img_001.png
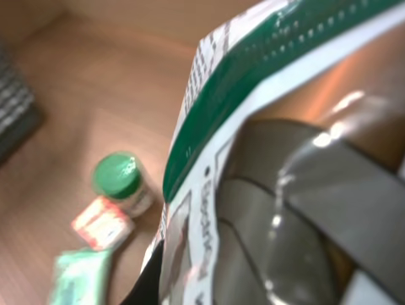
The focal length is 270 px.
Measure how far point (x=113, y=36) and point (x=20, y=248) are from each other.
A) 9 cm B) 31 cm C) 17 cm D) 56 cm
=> D)
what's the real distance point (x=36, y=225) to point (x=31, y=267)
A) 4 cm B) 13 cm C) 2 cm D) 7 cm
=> D)
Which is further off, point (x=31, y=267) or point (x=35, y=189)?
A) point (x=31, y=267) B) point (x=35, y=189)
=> B)
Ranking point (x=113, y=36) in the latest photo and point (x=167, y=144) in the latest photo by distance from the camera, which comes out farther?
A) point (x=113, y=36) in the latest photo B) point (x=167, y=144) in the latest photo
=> A)
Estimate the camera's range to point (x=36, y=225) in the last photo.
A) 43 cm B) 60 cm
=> A)
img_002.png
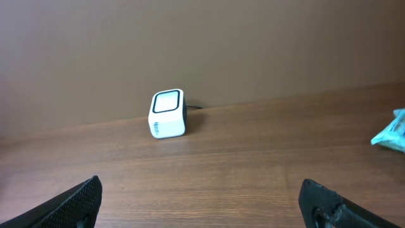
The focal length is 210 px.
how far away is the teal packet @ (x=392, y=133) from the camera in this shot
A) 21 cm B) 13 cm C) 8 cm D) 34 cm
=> D)
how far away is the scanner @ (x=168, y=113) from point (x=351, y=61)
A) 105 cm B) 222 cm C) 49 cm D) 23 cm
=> C)
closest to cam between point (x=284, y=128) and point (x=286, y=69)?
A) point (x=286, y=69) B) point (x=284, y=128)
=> B)
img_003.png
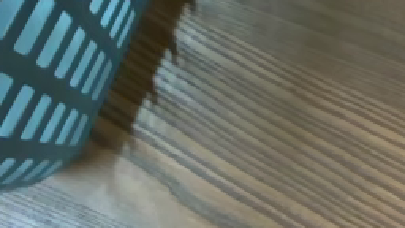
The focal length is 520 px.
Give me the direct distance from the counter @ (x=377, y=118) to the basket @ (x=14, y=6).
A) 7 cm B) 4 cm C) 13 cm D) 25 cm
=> D)
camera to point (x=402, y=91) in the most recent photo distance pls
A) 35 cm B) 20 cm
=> A)
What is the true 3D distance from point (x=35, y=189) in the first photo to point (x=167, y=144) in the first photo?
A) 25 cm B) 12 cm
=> A)
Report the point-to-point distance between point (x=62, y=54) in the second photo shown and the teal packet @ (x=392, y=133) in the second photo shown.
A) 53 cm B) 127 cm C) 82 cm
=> C)
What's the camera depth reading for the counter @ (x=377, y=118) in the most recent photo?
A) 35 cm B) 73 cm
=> A)
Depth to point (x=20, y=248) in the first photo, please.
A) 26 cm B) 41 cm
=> B)
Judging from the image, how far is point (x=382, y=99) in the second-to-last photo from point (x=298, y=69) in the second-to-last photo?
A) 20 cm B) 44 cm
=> A)
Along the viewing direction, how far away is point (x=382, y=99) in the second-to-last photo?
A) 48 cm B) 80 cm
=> A)
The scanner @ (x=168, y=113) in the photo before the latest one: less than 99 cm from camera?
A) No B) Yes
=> B)
